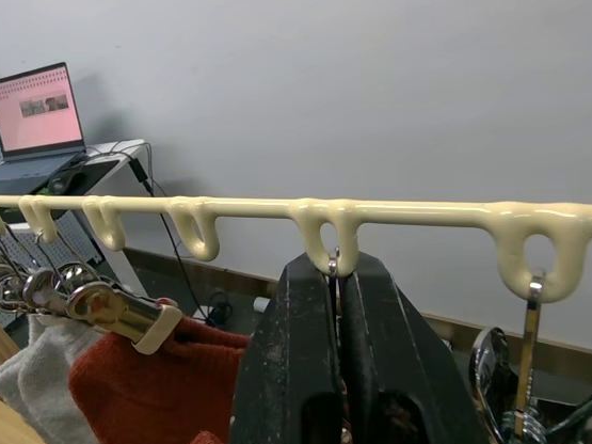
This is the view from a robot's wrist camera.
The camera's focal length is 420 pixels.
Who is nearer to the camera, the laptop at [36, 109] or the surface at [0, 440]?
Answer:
The surface at [0, 440], by the look of it.
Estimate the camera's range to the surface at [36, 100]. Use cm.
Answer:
The depth is 108.1 centimetres.
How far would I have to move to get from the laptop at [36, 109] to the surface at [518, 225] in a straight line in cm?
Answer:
About 128.4 centimetres.
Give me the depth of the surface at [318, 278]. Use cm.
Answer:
I'd say 8.2 centimetres.
